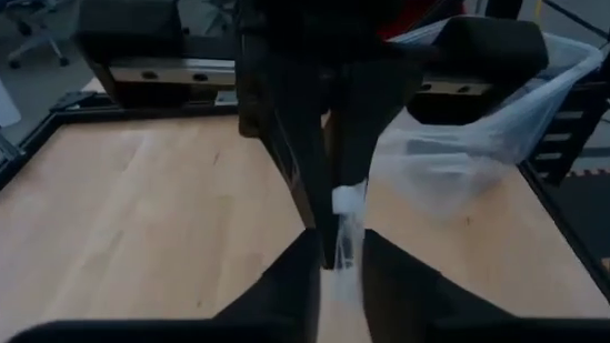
1. Tell me the distance between point x=383, y=163 and point x=460, y=147. Report lengths in centimeters. Leave out the unit.
11.0
2. Work out how far point x=460, y=147 is from the camera's viewpoint. Report lengths in centimeters. Leave out the unit.
37.1
3. Which of point x=308, y=68 and point x=565, y=113 is at the greater distance from the camera?
point x=565, y=113
4. What's the distance from my viewpoint to point x=383, y=163, in centimeters? Leave out the unit.
46.2
5. Is the camera more than 31 cm away from point x=17, y=163?
Yep
6. What is the distance between the camera and point x=17, y=44, in centimeters? Leave out the unit.
326.4
7. What's the range from the camera to point x=9, y=123, in centimeters? Leave out the unit.
226.0
8. What's the distance between point x=17, y=44 and point x=308, y=68, in centimeters? Leave out the unit.
421.0
